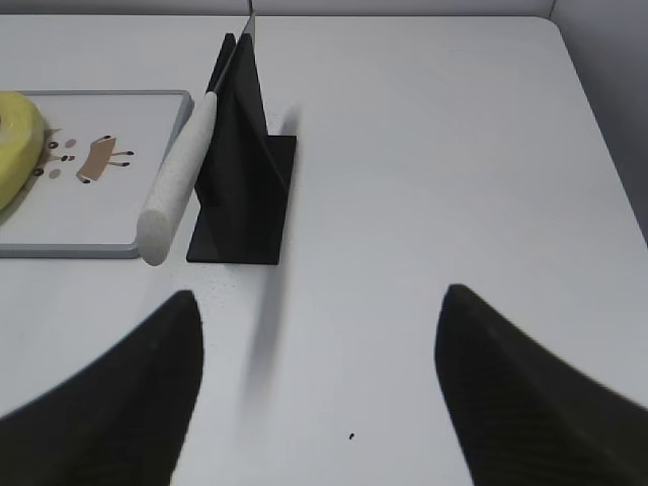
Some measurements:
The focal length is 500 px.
Can you tell how far the spot at column 450, row 386 is from the camera?
0.112 m

What is the distance between the camera and the spot at column 101, row 285?
0.408 m

As seen in the photo, which lies farther from the camera: the spot at column 312, row 259 or the spot at column 130, row 381?
The spot at column 312, row 259

In the actual world, the spot at column 312, row 259 is how far from the spot at column 101, row 285?
0.173 m

